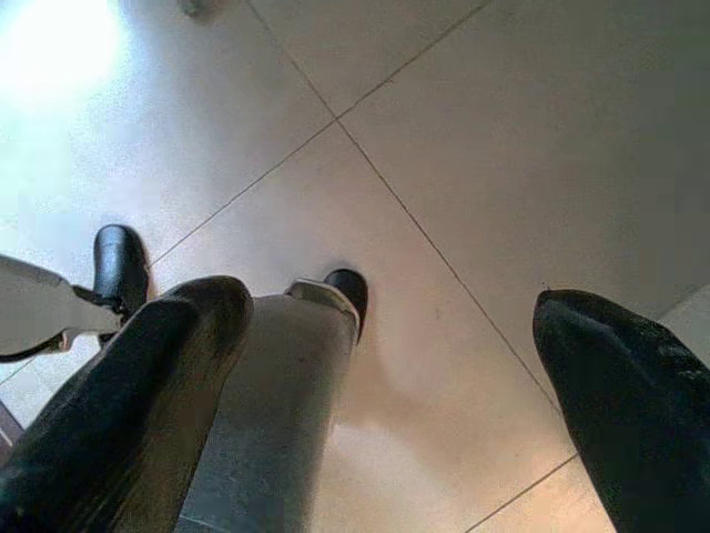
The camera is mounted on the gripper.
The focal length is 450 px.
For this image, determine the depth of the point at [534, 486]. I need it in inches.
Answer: 24.2 in, roughly.
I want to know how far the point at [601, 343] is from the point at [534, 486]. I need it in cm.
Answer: They're about 64.9 cm apart.
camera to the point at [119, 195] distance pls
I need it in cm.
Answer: I'd estimate 62.9 cm.
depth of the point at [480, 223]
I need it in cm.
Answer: Around 59.7 cm.
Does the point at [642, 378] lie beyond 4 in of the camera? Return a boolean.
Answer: False
